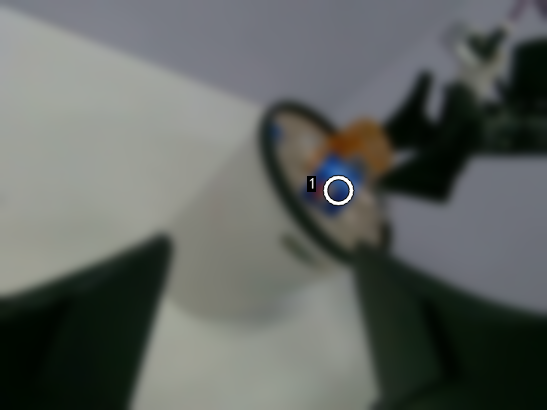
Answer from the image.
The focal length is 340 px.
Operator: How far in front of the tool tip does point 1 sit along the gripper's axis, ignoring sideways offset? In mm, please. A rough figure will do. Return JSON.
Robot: {"value_mm": 143}
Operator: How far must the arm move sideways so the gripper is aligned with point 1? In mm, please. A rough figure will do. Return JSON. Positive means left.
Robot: {"left_mm": -69}
